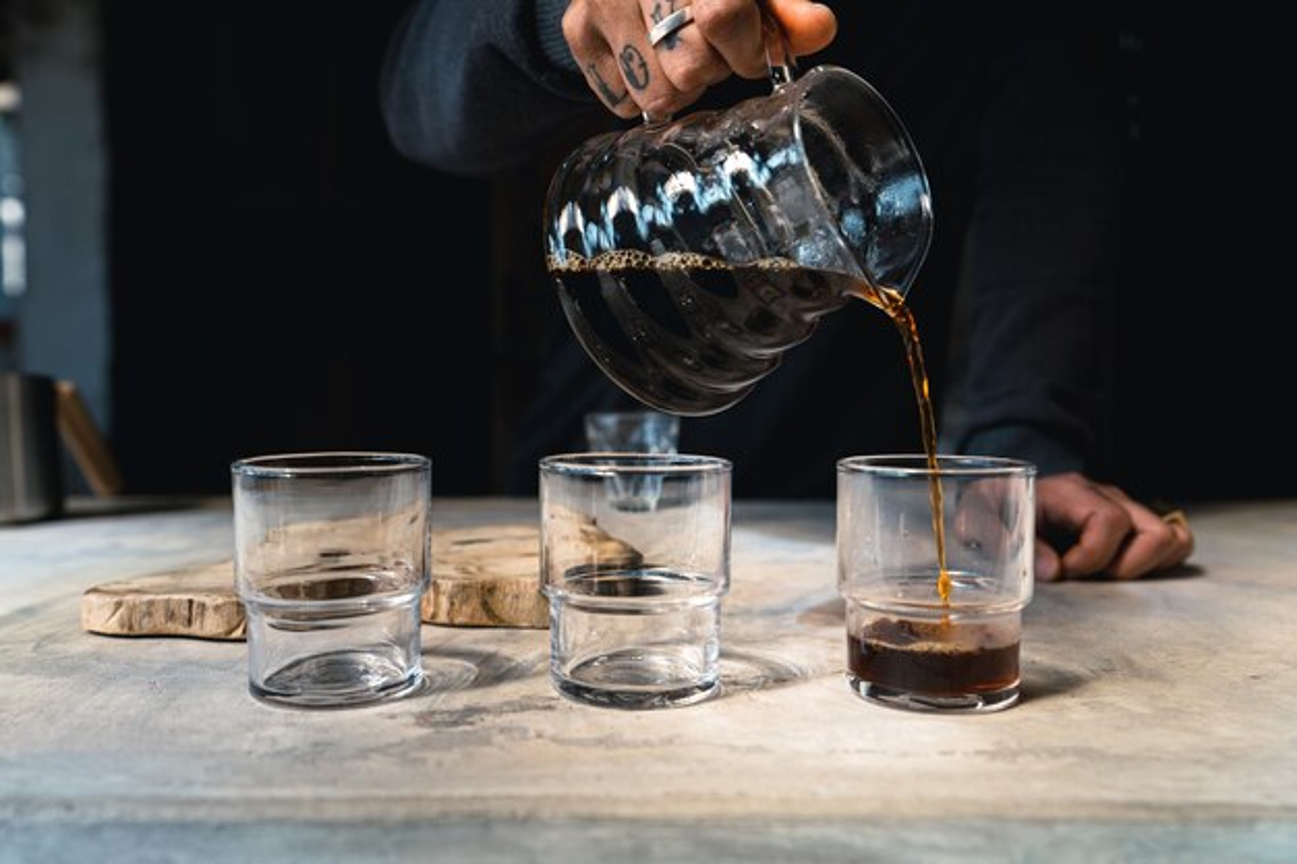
Quick check: width of the glass filled with coffee, in cm?
Around 7.0 cm.

Quick check: width of the glass coffee carafe, in cm?
Around 9.5 cm.

How far is the glass filled with coffee from me, looking through this camera, in cm?
Around 69.2 cm.

